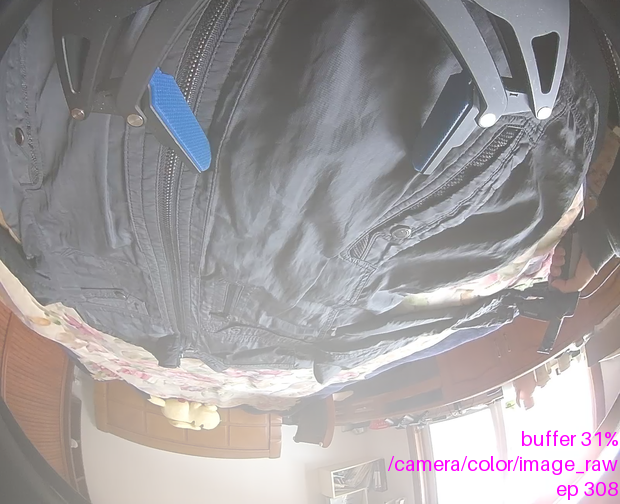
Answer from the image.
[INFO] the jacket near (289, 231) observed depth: 0.155 m
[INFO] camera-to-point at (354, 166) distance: 0.111 m
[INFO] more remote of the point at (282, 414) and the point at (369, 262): The point at (282, 414)
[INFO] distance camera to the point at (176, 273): 0.202 m
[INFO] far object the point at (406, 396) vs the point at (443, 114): The point at (406, 396)
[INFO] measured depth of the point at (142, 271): 0.199 m
